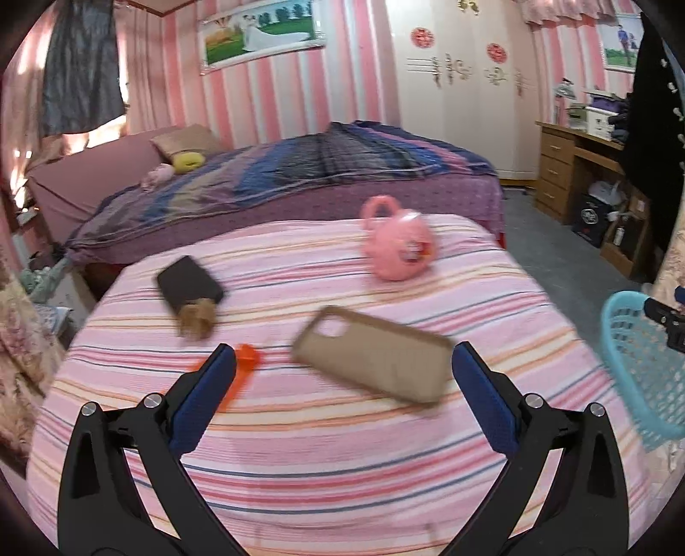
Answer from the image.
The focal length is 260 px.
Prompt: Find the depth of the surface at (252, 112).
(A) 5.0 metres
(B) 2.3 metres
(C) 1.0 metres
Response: (B)

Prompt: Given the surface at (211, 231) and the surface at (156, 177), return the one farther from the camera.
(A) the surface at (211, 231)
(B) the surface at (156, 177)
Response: (B)

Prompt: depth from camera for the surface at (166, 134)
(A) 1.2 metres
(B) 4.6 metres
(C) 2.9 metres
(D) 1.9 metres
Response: (D)

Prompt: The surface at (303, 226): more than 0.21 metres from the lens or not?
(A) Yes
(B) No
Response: (A)

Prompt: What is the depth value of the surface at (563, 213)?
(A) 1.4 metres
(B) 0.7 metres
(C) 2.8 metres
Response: (A)

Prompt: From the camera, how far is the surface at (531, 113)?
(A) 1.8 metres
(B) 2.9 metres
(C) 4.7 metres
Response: (A)

